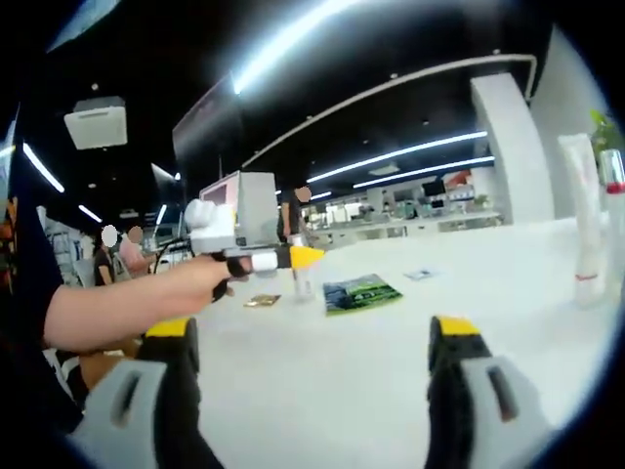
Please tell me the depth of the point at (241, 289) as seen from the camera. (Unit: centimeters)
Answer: Estimated at 49.4 cm.
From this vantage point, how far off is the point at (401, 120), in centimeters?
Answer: 314.8 cm from the camera.
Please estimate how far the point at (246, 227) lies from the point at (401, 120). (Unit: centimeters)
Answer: My estimate is 412.7 cm.
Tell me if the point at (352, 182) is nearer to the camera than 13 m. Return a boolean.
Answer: true
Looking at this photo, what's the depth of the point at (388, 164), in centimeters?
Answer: 482.8 cm.
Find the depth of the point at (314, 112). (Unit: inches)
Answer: Roughly 116.8 in from the viewpoint.
